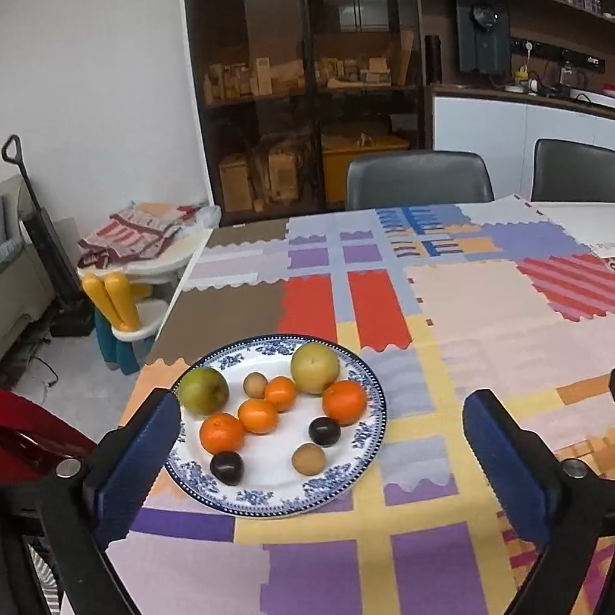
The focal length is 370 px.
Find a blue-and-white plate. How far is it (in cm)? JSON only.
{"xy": [355, 458], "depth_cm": 27.8}
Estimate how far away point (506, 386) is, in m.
0.333
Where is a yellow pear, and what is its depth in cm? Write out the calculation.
Position in the image: (314, 368)
Edges: (295, 384), (332, 350)
Size in the image = √((332 - 295)² + (384 - 350)²) = 50 px
Physical size ≈ 4.8 cm
Depth = focal length · physical size / size in the image = 370 · 4.8 / 50 = 35.5 cm
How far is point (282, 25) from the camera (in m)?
1.065
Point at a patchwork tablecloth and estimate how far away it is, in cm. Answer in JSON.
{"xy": [474, 315], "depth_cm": 43.8}
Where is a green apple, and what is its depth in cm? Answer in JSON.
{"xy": [203, 390], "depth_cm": 31.4}
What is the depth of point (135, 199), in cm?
161.3
